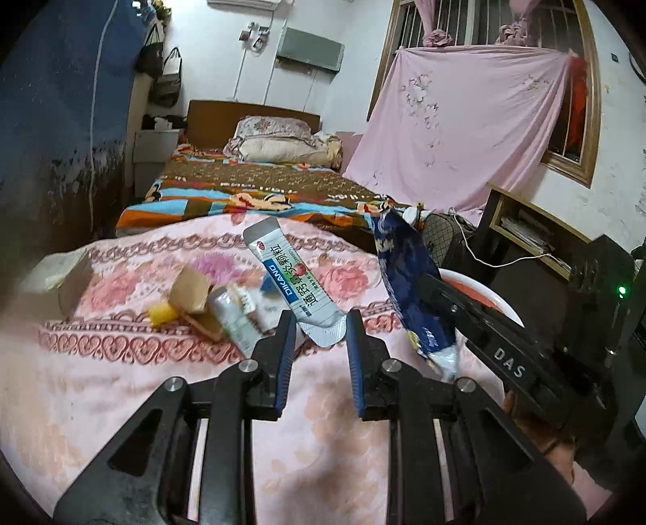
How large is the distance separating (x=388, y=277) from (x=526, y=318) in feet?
3.808

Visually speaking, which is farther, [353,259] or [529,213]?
[529,213]

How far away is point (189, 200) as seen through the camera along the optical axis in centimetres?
62.6

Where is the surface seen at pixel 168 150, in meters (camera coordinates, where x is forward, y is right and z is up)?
(1.662, -1.252, 0.900)

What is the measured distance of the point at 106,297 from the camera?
19.7 cm

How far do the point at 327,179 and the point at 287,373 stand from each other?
164.2 centimetres

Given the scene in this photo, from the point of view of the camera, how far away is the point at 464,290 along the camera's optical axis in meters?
0.510

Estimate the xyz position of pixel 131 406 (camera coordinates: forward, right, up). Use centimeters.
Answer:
(11.4, -13.3, -10.6)

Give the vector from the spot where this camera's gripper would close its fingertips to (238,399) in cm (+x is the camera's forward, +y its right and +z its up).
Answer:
(-7.1, -2.2, -0.6)

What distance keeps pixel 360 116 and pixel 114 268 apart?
2.201 meters

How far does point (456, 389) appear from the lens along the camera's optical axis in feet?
0.202

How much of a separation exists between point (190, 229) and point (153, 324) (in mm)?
194

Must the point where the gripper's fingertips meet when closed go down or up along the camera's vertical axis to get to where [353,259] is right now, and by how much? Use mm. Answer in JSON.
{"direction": "up", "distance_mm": 33}

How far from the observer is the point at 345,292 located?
0.295 m

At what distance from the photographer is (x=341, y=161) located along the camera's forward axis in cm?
220.4

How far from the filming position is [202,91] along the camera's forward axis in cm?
186.7

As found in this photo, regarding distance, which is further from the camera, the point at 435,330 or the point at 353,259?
the point at 353,259

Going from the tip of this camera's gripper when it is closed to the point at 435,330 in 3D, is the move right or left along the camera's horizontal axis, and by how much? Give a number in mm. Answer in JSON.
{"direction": "right", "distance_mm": 84}

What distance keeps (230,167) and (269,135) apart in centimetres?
62.7

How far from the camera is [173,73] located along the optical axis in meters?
1.580

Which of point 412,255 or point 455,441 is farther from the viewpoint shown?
point 412,255

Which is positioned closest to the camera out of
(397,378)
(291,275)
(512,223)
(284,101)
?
(397,378)

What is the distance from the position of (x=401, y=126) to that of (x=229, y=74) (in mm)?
1778

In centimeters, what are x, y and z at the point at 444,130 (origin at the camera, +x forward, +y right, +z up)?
(120.1, 74.7, 75.8)

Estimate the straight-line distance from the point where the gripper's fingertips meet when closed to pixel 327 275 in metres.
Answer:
0.192

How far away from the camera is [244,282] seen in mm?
265

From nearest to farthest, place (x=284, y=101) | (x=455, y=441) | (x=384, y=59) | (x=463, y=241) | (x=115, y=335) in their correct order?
(x=455, y=441), (x=115, y=335), (x=463, y=241), (x=384, y=59), (x=284, y=101)
